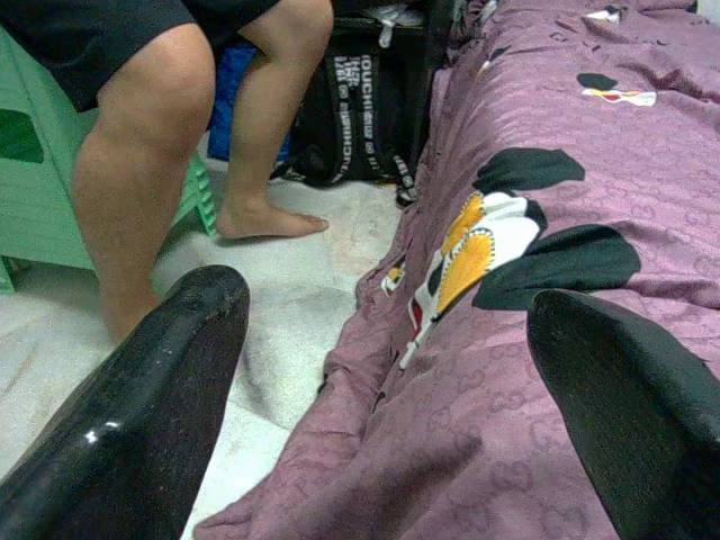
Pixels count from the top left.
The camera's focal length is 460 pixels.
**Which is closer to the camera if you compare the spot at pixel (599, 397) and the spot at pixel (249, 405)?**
The spot at pixel (599, 397).

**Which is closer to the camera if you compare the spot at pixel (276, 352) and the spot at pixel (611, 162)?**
The spot at pixel (611, 162).

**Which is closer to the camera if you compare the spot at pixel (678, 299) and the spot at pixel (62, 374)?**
The spot at pixel (678, 299).

